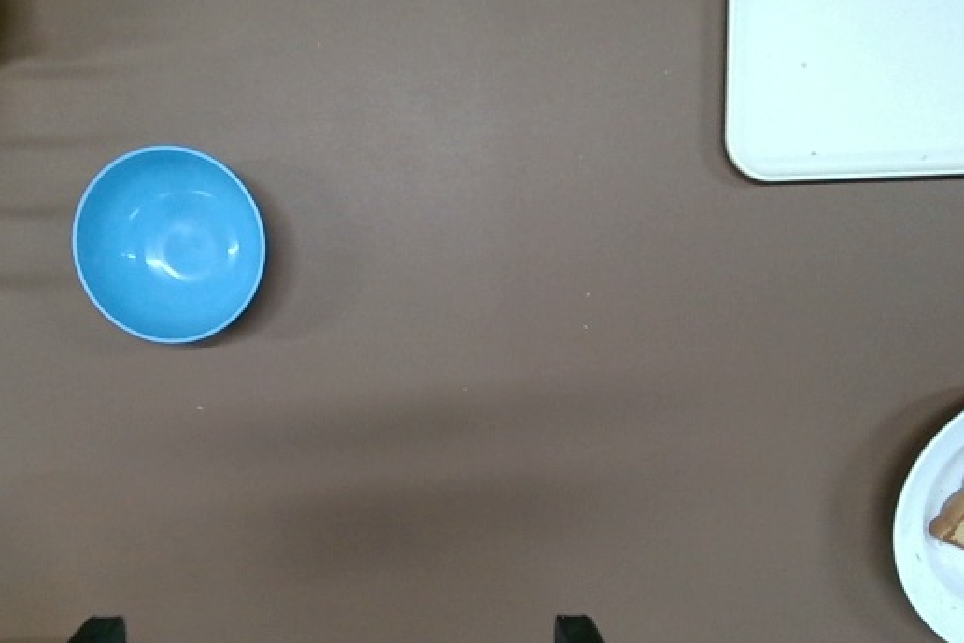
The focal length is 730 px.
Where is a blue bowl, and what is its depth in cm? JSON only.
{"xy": [169, 238], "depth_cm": 53.4}
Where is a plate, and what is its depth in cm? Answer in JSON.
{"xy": [936, 572], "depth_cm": 54.8}
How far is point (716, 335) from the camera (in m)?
0.540
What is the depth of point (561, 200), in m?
0.531
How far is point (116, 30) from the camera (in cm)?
52.5
